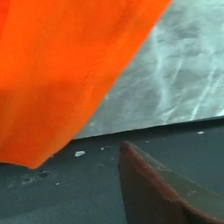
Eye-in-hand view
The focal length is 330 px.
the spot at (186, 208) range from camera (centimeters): 8
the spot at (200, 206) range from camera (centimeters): 8
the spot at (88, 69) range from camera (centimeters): 15
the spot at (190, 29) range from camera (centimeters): 18
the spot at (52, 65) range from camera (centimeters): 15
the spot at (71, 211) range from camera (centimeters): 19
